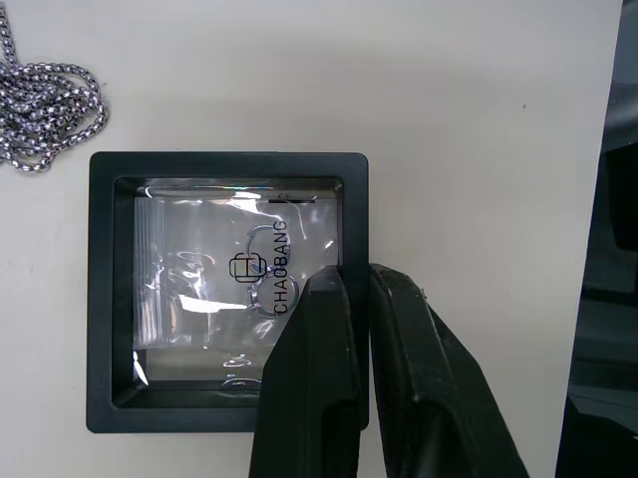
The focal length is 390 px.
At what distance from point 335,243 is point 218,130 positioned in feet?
0.146

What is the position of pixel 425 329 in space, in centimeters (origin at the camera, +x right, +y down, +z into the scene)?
(1.9, 1.6, 6.8)

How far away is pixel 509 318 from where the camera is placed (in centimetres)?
11.0

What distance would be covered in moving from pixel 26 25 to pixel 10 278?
71 millimetres

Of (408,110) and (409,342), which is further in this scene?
(408,110)

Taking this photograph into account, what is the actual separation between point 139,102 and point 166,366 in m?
0.072

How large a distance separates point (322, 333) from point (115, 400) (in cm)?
5.9

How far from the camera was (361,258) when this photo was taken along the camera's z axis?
9.3cm

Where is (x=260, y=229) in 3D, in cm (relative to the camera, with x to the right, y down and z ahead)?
(-1.5, -0.2, 10.1)

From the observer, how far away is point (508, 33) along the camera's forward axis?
0.112 m

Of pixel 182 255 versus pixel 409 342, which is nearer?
pixel 409 342

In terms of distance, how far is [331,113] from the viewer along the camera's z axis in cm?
10.8

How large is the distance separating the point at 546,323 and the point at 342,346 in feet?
0.253

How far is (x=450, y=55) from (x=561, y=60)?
0.109ft

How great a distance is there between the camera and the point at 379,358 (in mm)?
77

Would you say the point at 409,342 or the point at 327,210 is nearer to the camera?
the point at 409,342

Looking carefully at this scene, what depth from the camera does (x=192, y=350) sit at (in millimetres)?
100

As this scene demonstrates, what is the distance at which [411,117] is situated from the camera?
10.9cm

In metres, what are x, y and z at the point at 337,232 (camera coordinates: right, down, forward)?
(0.005, -0.002, 0.101)

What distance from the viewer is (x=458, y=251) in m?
0.108

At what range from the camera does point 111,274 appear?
92 mm
